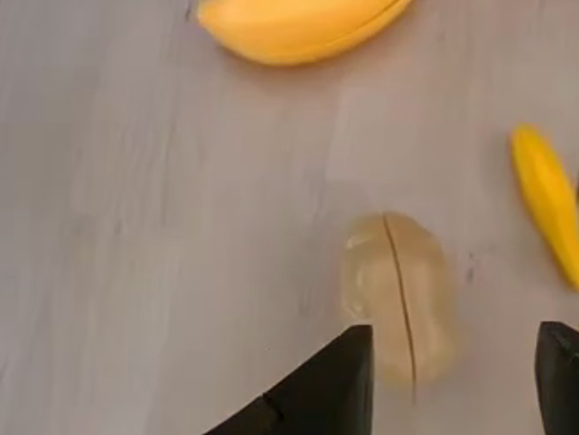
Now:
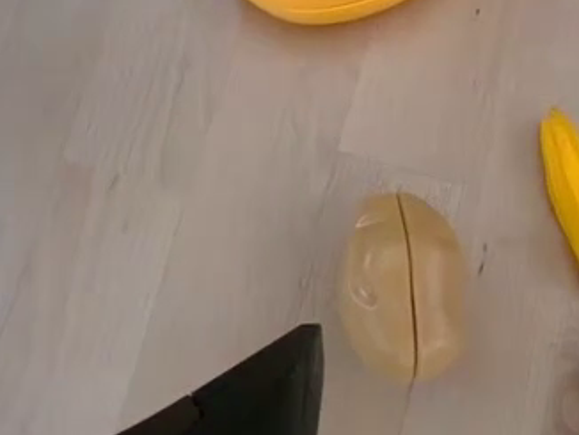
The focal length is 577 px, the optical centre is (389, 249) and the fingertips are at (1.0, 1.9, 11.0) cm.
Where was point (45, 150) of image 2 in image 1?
[51, 206]
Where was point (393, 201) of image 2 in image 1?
[379, 221]
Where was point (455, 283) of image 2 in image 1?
[444, 291]
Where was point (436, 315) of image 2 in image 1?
[428, 323]
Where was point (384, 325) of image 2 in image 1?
[381, 337]
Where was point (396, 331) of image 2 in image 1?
[393, 342]
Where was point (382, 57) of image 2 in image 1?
[358, 89]
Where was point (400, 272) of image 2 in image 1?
[391, 286]
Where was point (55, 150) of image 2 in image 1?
[61, 205]
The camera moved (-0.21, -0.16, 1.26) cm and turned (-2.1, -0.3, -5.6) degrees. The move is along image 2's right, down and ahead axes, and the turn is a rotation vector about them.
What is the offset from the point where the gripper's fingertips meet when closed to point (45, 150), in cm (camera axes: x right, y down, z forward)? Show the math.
In image 1: (51, 206)
Lens distortion: small
Corrected for the turn = (51, 206) rotated by (2.1, 0.3, 5.6) degrees = (60, 152)
Disparity in x = 60 - 45 = 15 px
Pixels from centre = 60 - 389 = -329 px
Depth = (focal length × move right - pixels from centre × move ahead) / disparity = (577 × (-0.21) - (-329) × 1.26) / 15 = (-121.17 - (-414.54)) / 15 = 293.37 / 15 = 19.6 cm
Right of the camera = (x - centre x) × depth / focal length = (45 - 389) × 19.6 / 577 = -11.7 cm
Down from the camera = (y - centre y) × depth / focal length = (150 - 249) × 19.6 / 577 = -3.4 cm
Offset = (right, down, depth) - fingertips = (-11.7, -3.4, 19.6) - (1.0, 1.9, 11.0) = (-12.7, -5.3, 8.6) cm
Would the fingertips close on that exact spot? no
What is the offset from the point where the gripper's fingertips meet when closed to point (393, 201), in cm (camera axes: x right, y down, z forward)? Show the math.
In image 1: (379, 221)
Lens distortion: small
Corrected for the turn = (379, 221) rotated by (2.1, 0.3, 5.6) degrees = (386, 199)
Disparity in x = 386 - 393 = -7 px, too small to triangulate
Depth ≈ 17.0 cm
Right of the camera = (x - centre x) × depth / focal length = (393 - 389) × 17.0 / 577 = 0.1 cm
Down from the camera = (y - centre y) × depth / focal length = (201 - 249) × 17.0 / 577 = -1.4 cm
Offset = (right, down, depth) - fingertips = (0.1, -1.4, 17.0) - (1.0, 1.9, 11.0) = (-0.9, -3.3, 6.0) cm
Would the fingertips close on that exact spot? no
